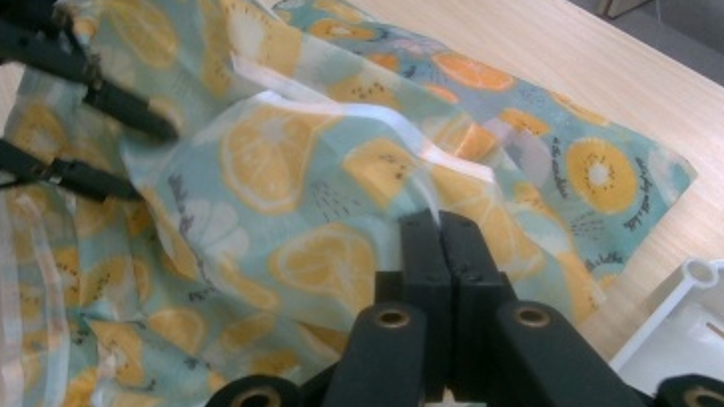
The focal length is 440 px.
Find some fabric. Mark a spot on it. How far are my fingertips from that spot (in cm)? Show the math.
Where the fingertips would meet: pixel (428, 242), depth ≈ 11.2 cm
Fabric: pixel (182, 292), depth ≈ 23.1 cm
Forward = object depth − fingertip depth = 23.1 − 11.2 = 11.9 cm
Right of the fingertips ≈ -12.2 cm
Down from the fingertips ≈ 3.4 cm
Straight-line distance = √(forward² + right² + down²) = √(11.9² + (-12.2)² + 3.4²) = 17.4 cm
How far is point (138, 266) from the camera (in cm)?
24.0
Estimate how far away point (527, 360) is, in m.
0.06
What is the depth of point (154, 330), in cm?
22.3
